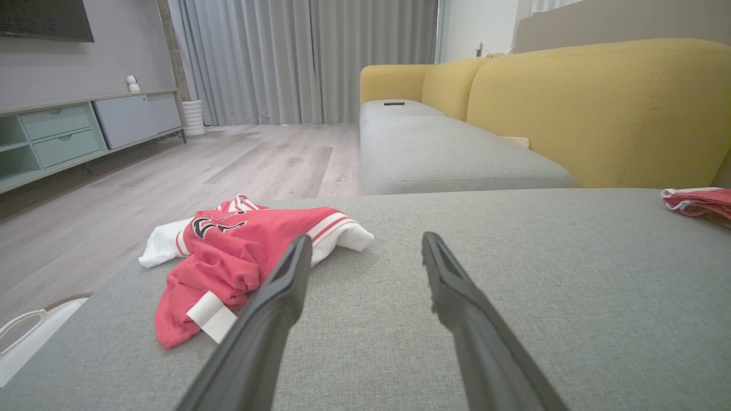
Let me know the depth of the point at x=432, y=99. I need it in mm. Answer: 2421
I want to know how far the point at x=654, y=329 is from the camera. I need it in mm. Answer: 238
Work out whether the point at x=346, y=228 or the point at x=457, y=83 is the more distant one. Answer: point at x=457, y=83
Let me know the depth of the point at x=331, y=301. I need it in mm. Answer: 276
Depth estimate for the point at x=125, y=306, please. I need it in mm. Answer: 287
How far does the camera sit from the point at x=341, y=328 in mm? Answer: 250
